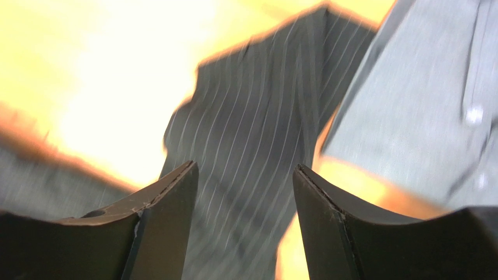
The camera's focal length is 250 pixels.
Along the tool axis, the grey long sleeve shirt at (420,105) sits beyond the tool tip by 3.4 in.
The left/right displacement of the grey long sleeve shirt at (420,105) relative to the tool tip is 6.3 in to the right.
